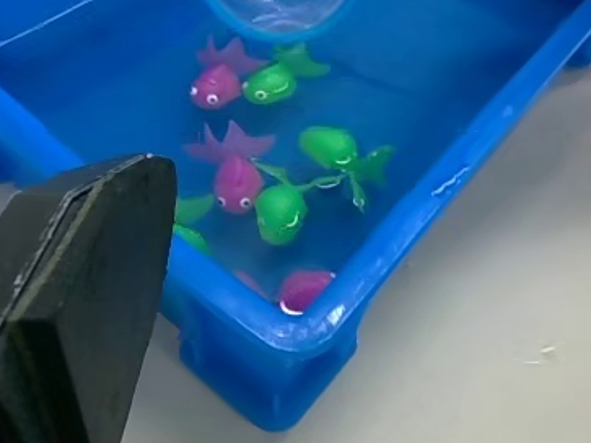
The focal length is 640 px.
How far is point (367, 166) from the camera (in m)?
0.25
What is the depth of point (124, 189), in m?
0.08
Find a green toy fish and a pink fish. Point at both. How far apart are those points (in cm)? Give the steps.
Green toy fish: pixel (329, 145), depth ~ 24.7 cm
Pink fish: pixel (303, 284), depth ~ 22.0 cm
Offset across the image ~ 5.0 cm
Depth offset = 24.7 - 22.0 = 2.7 cm
Total distance = sqrt(offset across the image**2 + depth offset**2) = sqrt(5.0**2 + 2.7**2) = 5.7 cm
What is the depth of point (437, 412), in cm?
21.9
